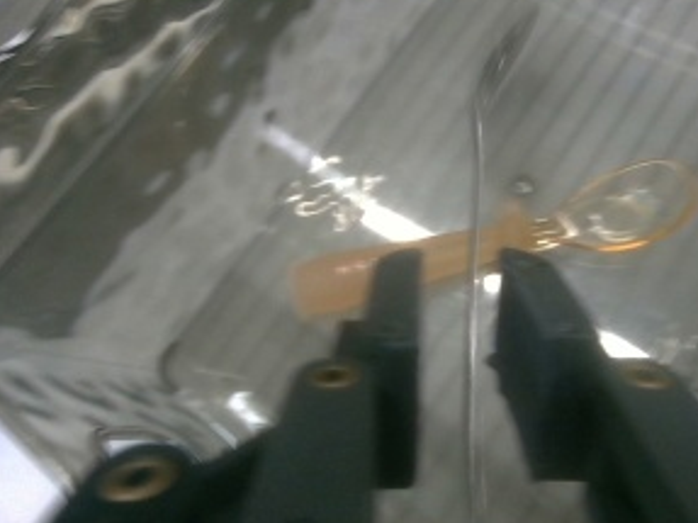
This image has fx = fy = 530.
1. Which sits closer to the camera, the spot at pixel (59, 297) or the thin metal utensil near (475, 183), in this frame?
the thin metal utensil near (475, 183)
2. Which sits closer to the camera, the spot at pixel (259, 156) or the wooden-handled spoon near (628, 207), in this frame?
the wooden-handled spoon near (628, 207)
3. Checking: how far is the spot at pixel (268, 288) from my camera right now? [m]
approx. 0.195 metres
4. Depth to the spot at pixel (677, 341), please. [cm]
approx. 15.3 centimetres
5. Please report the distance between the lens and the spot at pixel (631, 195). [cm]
approx. 16.9 centimetres
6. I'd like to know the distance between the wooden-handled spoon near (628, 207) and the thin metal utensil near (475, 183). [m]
approx. 0.053 metres
